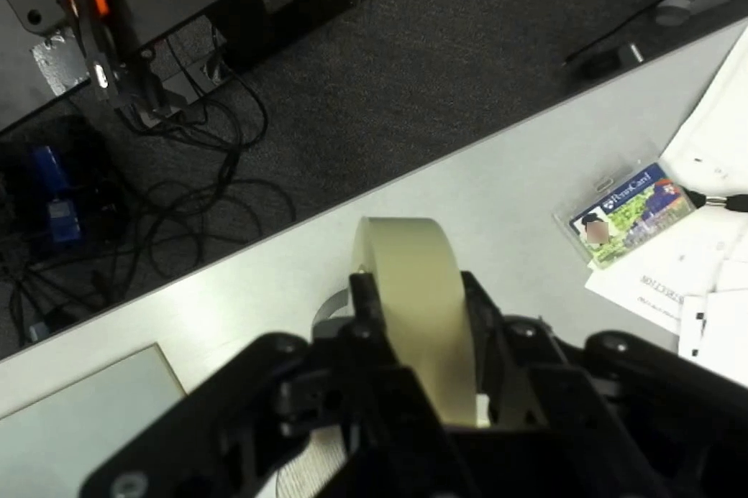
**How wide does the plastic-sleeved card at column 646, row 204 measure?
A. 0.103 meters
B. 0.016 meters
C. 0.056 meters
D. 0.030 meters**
C.

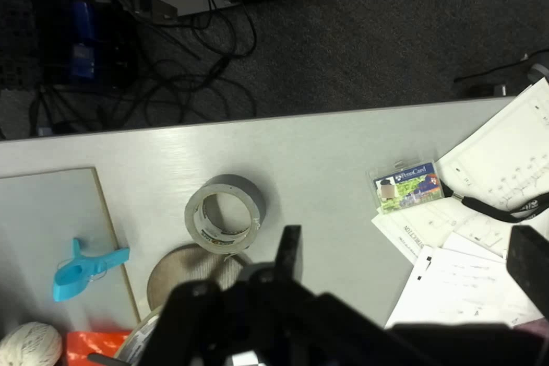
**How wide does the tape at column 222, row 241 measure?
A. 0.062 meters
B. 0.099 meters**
B.

